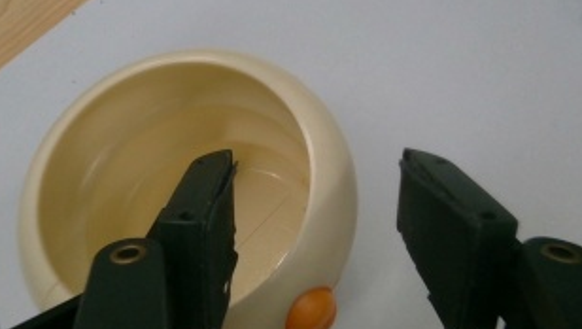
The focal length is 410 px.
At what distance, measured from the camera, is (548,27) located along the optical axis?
24.6 cm

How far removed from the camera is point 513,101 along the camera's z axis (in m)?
0.228

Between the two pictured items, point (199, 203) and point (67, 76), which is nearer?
point (199, 203)

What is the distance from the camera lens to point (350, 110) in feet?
0.759

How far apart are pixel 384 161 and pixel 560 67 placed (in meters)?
0.117

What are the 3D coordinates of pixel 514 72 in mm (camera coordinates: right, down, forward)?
(126, -52, 235)

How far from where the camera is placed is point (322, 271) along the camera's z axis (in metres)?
0.109

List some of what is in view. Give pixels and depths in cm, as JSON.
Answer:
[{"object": "cream bowl", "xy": [123, 171], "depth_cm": 14.8}]

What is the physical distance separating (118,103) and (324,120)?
6.7 centimetres

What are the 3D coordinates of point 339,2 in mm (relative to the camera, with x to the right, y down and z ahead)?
(31, -104, 262)

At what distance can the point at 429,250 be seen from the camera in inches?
3.43

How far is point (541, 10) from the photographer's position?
25.1 centimetres

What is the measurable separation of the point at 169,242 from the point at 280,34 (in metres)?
0.207

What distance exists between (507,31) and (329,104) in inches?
4.59

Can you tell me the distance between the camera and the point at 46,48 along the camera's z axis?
26.1 centimetres

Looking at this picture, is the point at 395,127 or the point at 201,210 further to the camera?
the point at 395,127

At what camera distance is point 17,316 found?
0.197 m
